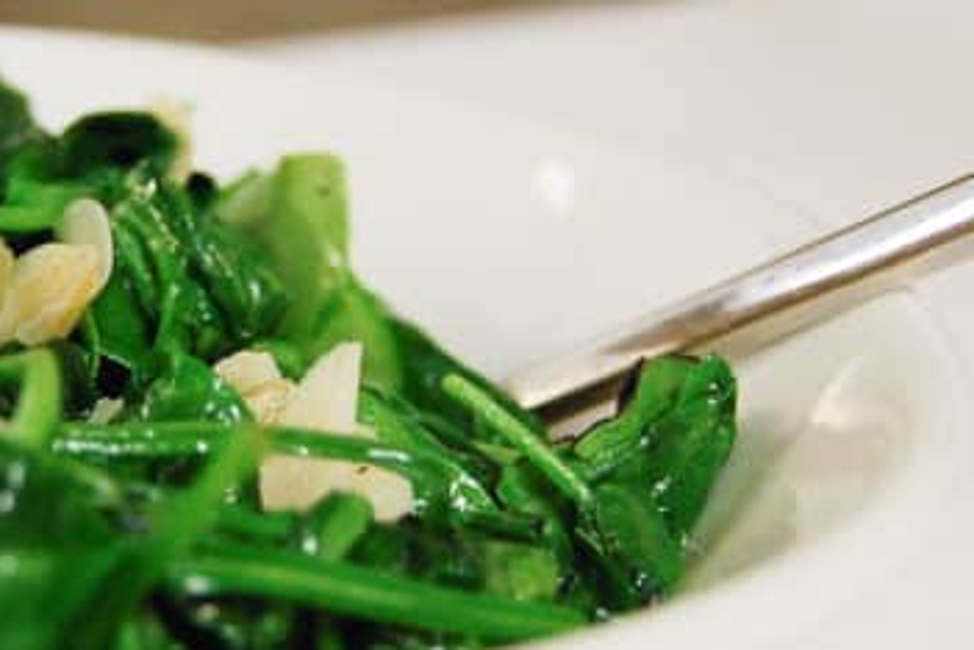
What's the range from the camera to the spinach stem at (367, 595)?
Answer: About 27.3cm.
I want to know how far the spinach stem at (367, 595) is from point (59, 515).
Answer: About 2.7cm.
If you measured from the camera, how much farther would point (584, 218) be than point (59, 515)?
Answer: About 9.4cm.
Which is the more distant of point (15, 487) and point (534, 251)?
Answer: Point (534, 251).
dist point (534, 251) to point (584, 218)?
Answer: About 0.6cm.
